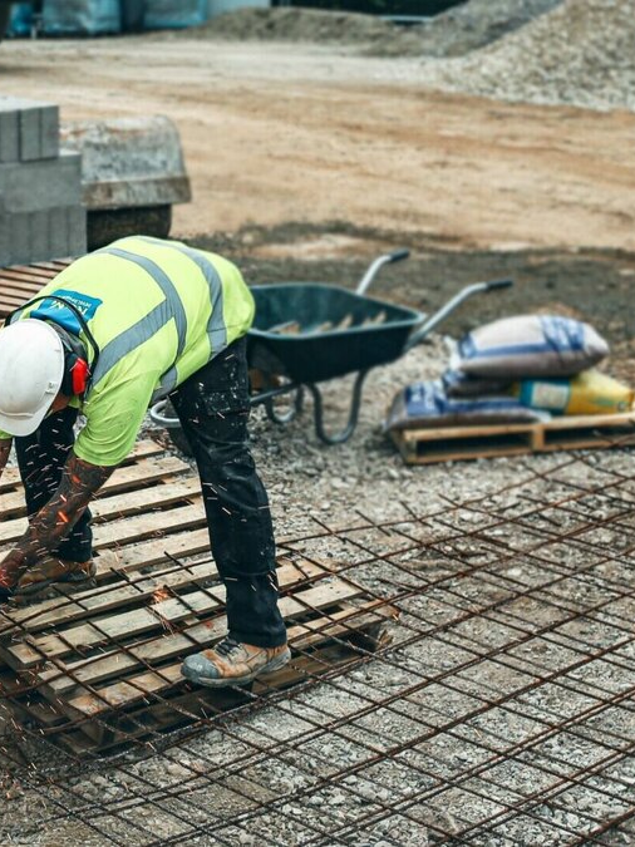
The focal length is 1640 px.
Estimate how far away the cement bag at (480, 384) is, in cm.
793.4
